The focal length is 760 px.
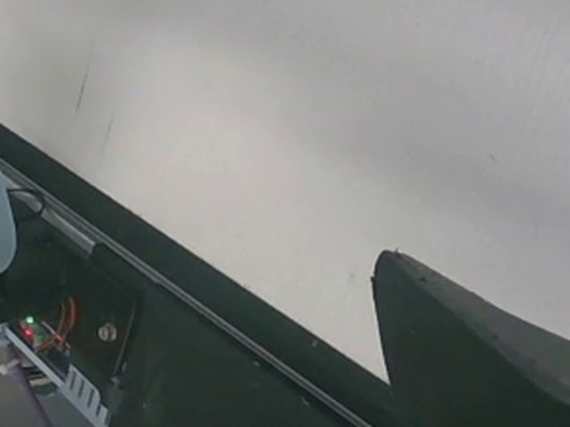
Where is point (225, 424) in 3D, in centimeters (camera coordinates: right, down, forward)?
(-3.9, 13.4, 48.7)

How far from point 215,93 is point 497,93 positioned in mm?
180

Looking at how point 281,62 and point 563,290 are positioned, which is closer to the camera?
point 563,290

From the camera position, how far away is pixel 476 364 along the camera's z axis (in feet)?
0.339

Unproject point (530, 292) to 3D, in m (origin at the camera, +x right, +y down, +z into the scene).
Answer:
(0.114, 0.037, 0.376)

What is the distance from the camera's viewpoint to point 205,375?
0.496 meters

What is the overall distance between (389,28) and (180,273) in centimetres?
21.3

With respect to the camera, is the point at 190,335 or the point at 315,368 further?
the point at 190,335

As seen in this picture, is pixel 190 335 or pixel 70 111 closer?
pixel 190 335

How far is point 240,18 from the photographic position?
18.41 inches

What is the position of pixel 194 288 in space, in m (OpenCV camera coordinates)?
(-0.061, 0.050, 0.502)

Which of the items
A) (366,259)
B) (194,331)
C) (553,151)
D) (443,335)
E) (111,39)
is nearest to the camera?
(443,335)

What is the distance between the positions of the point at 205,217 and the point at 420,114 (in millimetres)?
160

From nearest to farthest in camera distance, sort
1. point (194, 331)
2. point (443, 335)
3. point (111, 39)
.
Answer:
point (443, 335) < point (194, 331) < point (111, 39)

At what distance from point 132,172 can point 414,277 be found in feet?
1.391

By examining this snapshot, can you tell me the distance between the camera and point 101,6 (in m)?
0.542

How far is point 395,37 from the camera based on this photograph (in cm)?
40.9

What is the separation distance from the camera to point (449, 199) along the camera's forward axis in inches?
15.62

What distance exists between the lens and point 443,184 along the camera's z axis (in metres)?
0.397

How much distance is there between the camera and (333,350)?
1.450 feet

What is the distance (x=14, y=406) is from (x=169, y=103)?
1.017ft

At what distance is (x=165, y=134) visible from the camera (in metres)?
0.510

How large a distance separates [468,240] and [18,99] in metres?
0.398
